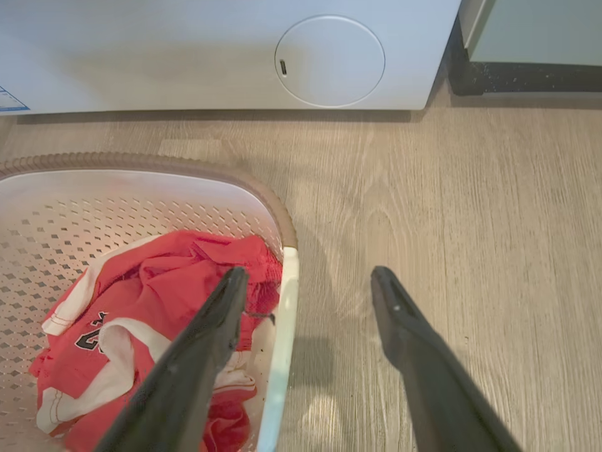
Question: Work out how far point x=309, y=393 is from the camera's viewpoint. Round it.
Answer: 12 in

Question: Need the farther of point x=506, y=244 and point x=111, y=324 from the camera.
Answer: Point x=506, y=244

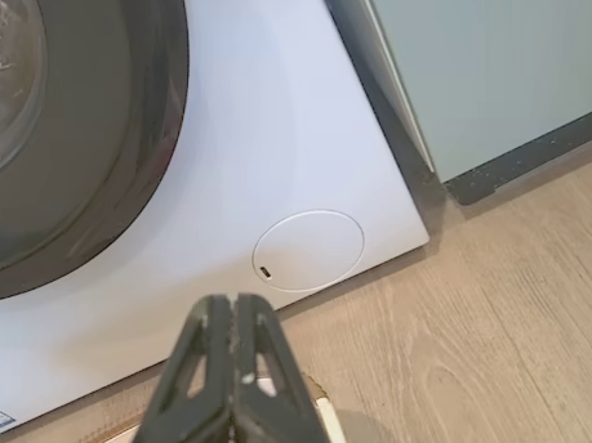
Question: Work out how far point x=424, y=128 is from the camera's viewpoint. Round it.
Answer: 23 in

Question: Need the farther of point x=462, y=368 and point x=252, y=84 from the camera.
Answer: Point x=462, y=368

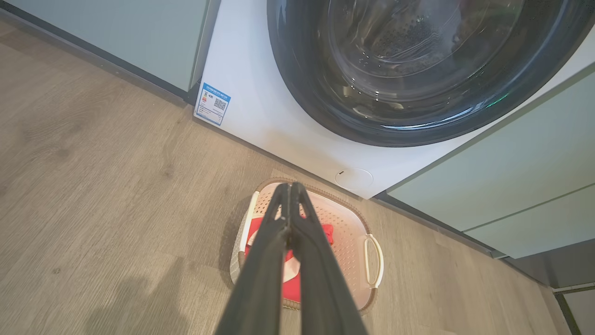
Question: Work out how far point x=156, y=272 is from the camera's viewpoint. Round it.
Answer: 16 in

Question: Need the farther of point x=93, y=116 and point x=357, y=207 from the camera.
Answer: Point x=357, y=207

